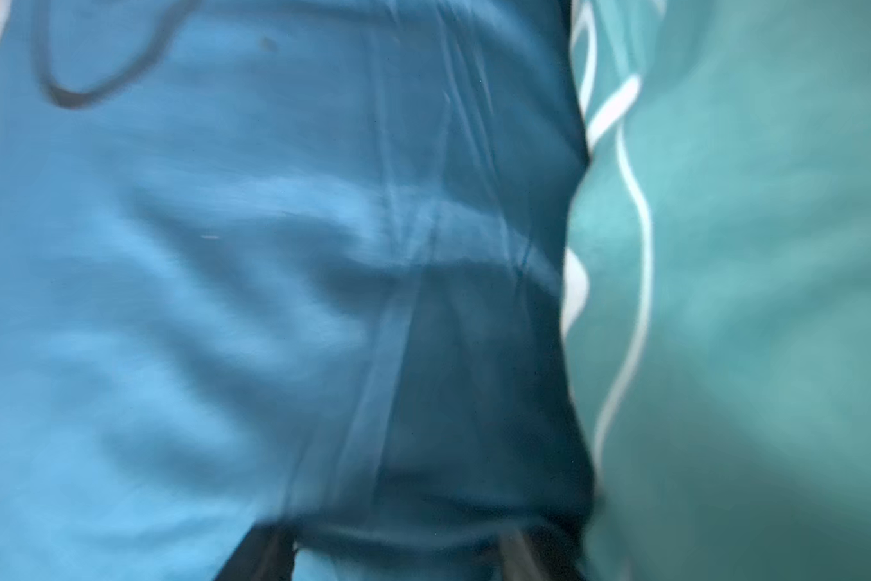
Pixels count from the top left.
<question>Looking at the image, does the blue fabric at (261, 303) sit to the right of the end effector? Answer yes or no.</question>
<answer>No.</answer>
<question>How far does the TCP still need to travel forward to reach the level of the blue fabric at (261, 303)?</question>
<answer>Something like 0.022m.</answer>
